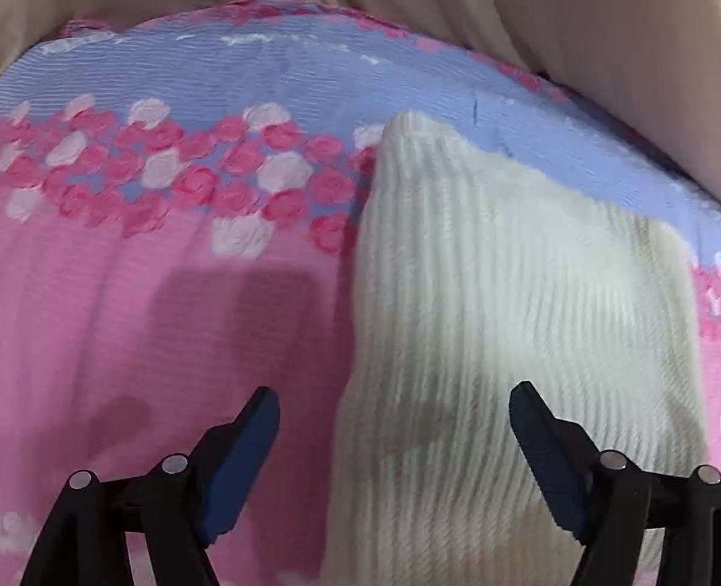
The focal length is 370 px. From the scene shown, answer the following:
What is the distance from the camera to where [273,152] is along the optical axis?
233 millimetres

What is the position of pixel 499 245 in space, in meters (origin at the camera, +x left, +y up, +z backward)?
(-0.062, 0.021, -0.157)

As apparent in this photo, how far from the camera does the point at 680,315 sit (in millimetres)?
161

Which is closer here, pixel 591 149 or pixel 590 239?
pixel 590 239

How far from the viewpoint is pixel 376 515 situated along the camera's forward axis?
123 millimetres

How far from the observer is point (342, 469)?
0.439ft

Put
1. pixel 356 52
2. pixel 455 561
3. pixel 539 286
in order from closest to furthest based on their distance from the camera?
pixel 455 561 → pixel 539 286 → pixel 356 52

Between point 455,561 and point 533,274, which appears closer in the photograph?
point 455,561

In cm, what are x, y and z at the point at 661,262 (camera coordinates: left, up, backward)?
(-18.9, 2.0, -17.5)

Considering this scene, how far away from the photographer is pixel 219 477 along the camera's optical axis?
0.231ft

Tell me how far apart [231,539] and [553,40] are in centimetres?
47.7

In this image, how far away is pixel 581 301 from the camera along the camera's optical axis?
6.25 inches

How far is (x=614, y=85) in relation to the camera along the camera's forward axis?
0.285 metres

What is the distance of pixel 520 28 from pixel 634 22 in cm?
12.5

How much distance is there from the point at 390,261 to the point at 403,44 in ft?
1.079

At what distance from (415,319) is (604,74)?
0.368 m

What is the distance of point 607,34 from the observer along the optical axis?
226mm

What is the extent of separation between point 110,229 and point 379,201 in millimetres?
166

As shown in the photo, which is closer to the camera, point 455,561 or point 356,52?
point 455,561

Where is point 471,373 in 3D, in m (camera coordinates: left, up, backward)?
(-0.043, -0.032, -0.137)

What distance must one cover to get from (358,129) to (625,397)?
25.1cm

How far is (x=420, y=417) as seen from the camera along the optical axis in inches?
5.15

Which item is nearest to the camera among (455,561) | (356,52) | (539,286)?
(455,561)
